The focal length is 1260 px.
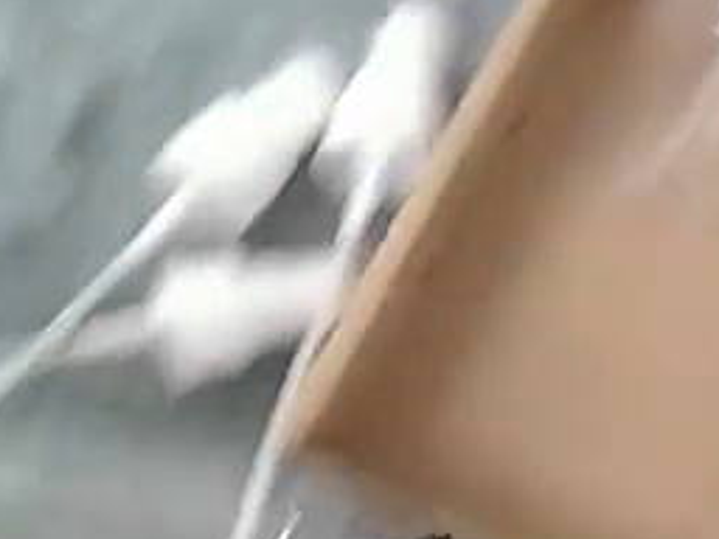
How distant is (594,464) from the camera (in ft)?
0.961

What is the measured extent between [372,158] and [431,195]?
29mm

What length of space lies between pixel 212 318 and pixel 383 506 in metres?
0.058

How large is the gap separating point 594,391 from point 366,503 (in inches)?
2.36

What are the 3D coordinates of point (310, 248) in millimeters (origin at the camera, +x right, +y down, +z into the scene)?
(-11, -5, 307)

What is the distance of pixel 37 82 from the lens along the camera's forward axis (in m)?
0.321

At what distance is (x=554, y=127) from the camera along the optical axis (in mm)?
317

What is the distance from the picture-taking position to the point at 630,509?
0.289 meters

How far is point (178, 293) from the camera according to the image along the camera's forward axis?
0.302 m

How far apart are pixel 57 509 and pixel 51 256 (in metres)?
0.058

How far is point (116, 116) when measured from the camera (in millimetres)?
319

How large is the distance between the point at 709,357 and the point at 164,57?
150 millimetres

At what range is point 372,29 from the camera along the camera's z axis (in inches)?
12.75

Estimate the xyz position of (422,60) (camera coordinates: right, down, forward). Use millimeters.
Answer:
(16, -51, 317)

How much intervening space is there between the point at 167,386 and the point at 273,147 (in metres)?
0.061

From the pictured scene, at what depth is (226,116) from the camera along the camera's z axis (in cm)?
31.6

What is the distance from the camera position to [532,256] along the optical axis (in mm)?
308

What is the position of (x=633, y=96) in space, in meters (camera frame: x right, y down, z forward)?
(0.069, -0.044, 0.318)
